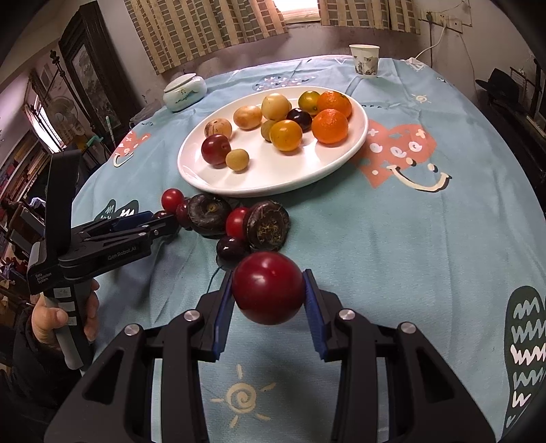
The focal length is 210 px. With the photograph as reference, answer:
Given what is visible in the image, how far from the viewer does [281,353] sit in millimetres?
128

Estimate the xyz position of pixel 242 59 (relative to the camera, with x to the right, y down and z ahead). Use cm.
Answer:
(-16.3, -94.4, 93.3)

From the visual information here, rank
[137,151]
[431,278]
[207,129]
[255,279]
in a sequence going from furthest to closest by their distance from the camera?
1. [137,151]
2. [207,129]
3. [431,278]
4. [255,279]

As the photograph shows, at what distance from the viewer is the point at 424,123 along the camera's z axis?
219 millimetres

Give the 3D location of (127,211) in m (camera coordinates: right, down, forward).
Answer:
(-0.233, -0.019, 0.283)

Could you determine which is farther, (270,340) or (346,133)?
(346,133)

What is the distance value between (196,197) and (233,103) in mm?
227

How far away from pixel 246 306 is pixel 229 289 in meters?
0.01

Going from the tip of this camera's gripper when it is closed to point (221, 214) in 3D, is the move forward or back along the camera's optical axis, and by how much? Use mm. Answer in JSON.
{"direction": "forward", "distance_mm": 66}

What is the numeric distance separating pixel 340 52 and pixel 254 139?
0.98 meters

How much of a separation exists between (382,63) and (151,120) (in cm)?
70.5

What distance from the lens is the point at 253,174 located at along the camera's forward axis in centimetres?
23.6

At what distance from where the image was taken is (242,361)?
0.426 feet

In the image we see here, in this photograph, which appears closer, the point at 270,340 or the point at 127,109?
the point at 270,340

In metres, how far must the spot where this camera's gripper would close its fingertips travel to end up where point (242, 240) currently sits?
0.05

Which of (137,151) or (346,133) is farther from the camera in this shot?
(137,151)

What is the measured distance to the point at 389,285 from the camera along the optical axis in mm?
135

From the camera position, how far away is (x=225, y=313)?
0.280 feet

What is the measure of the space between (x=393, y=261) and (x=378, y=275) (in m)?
0.02

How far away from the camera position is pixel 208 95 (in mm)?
511

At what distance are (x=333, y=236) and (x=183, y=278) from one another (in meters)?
0.14

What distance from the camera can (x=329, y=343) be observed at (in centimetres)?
6.4

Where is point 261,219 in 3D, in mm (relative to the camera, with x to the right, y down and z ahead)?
(-7, -2, 161)

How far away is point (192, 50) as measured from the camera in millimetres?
865

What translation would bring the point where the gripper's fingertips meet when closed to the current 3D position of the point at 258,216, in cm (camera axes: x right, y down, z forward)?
(-1.1, -4.1, 3.2)

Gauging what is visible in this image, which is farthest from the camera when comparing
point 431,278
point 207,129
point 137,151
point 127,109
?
point 127,109

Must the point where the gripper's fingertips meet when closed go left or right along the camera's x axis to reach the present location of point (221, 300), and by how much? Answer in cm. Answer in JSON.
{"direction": "left", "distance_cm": 2.3}
